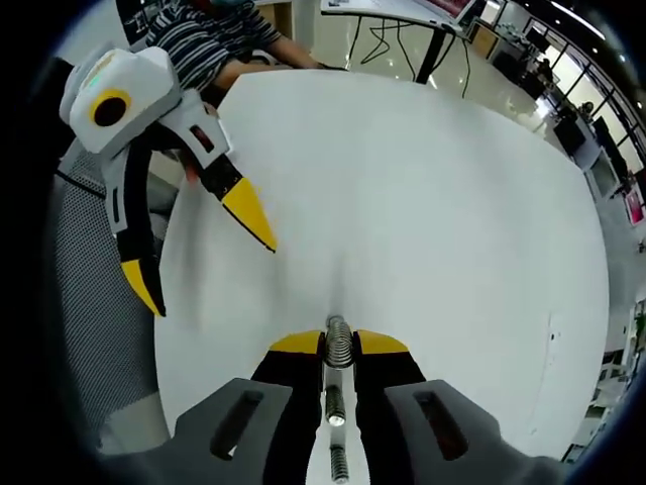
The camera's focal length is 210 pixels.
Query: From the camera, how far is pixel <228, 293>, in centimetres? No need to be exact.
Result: 19 cm
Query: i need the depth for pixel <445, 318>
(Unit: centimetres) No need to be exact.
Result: 19 cm
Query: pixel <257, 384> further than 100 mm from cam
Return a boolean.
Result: false
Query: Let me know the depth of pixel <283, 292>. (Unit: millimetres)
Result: 196 mm
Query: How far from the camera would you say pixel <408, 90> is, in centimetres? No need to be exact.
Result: 31 cm
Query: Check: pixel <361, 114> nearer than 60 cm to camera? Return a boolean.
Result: true
